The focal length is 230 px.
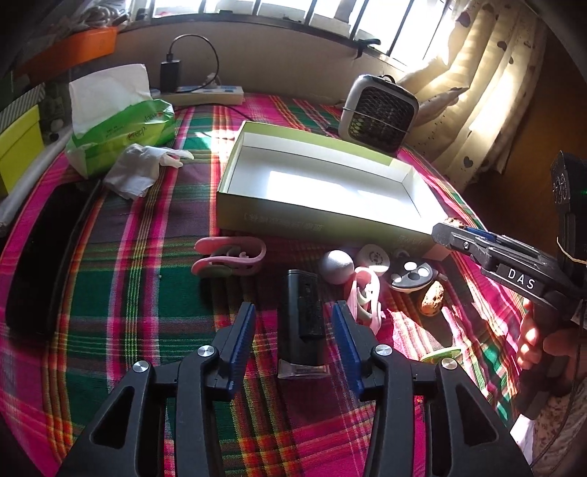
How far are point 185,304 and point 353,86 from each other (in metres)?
0.37

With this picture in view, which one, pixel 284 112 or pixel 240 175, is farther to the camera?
pixel 284 112

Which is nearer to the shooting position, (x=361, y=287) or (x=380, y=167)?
(x=361, y=287)

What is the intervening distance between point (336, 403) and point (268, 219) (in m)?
0.13

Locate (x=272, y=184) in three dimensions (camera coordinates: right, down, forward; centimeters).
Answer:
(-2.1, -6.5, 22.0)

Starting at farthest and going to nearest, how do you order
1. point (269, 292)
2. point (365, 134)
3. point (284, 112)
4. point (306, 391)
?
point (284, 112), point (365, 134), point (269, 292), point (306, 391)

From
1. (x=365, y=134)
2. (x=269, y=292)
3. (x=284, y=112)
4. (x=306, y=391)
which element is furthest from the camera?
(x=284, y=112)

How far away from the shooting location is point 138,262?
137 millimetres

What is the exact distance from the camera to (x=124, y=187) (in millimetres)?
166

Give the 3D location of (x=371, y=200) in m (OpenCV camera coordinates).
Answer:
(0.092, -0.058, 0.249)

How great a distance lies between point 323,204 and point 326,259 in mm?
82

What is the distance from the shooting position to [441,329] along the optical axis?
0.16 m

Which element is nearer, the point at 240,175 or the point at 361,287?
the point at 361,287

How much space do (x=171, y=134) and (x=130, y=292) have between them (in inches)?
8.35

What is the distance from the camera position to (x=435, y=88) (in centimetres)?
44.8

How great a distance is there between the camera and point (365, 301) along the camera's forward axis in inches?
5.85

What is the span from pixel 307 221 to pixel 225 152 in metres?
0.15

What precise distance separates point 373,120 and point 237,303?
1.092ft

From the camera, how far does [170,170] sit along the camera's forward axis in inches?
8.03

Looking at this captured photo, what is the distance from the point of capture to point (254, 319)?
108 mm

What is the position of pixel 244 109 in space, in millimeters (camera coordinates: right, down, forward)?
(-91, -260, 356)

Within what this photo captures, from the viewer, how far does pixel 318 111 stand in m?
0.46

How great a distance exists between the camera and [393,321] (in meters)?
0.16
